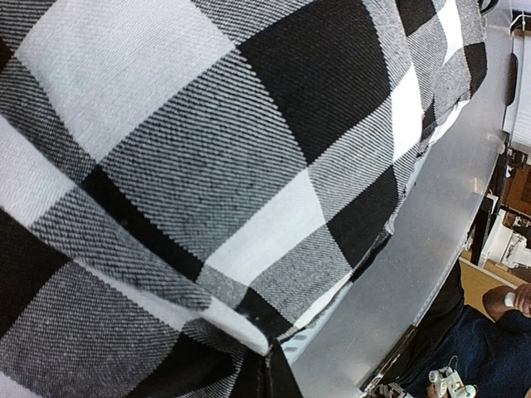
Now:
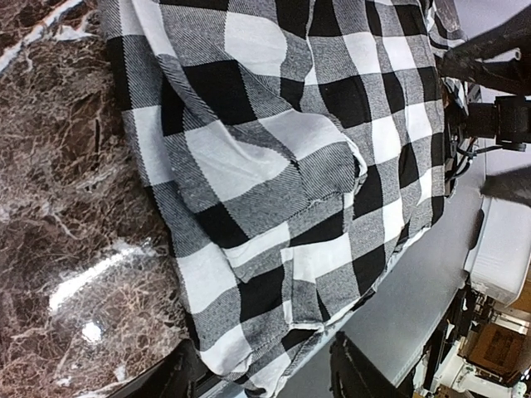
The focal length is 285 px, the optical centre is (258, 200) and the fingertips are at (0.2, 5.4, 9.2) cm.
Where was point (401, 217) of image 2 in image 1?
[419, 102]
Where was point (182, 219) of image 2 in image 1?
out of view
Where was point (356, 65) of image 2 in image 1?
out of view
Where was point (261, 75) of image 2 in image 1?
out of view
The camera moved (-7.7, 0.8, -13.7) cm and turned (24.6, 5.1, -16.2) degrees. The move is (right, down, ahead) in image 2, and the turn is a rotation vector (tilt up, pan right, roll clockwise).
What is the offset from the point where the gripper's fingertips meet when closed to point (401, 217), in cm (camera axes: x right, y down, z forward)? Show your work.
Match in image 1: (419, 102)
Lens distortion: too large to triangulate
Estimated depth ~ 25.5 cm
Right of the camera ~ 14.0 cm
Down from the camera ~ 1.7 cm
Offset = (right, down, depth) - fingertips = (14.0, 1.7, 25.5) - (0.2, 5.4, 9.2) = (13.8, -3.7, 16.3) cm
Would closing now pinch that exact spot? no
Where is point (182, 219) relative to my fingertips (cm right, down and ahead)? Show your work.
Match in image 1: out of view, so can't triangulate
Estimated depth ~ 13.7 cm
Right of the camera = (x - centre x) * depth / focal length = (182 - 258) * 13.7 / 285 = -3.7 cm
Down from the camera = (y - centre y) * depth / focal length = (219 - 200) * 13.7 / 285 = 0.9 cm
Offset = (right, down, depth) - fingertips = (-3.7, 0.9, 13.7) - (0.2, 5.4, 9.2) = (-3.9, -4.5, 4.5) cm
Would closing now pinch that exact spot? no
